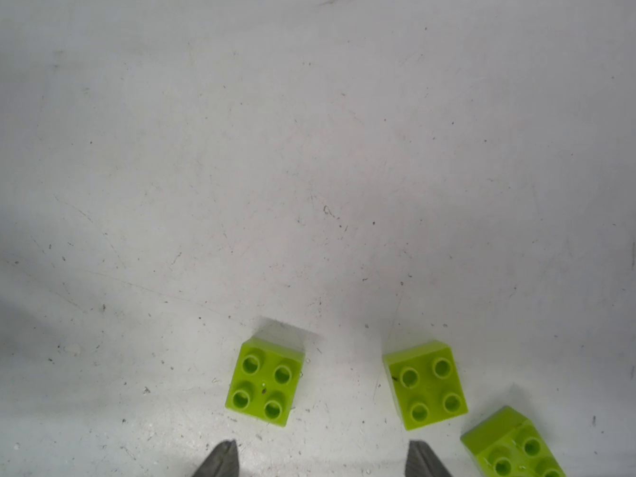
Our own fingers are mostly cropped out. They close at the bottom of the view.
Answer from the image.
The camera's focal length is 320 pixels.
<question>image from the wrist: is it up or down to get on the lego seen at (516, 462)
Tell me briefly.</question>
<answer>Move the hand down.</answer>
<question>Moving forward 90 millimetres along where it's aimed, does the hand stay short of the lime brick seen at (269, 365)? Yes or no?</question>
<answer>no</answer>
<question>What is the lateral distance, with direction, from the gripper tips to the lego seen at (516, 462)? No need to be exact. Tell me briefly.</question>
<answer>It comes to 89 millimetres right.</answer>
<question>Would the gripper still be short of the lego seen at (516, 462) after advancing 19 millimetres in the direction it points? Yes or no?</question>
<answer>yes</answer>
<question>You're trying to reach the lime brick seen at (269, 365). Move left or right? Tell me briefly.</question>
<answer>From what I can see, left.</answer>
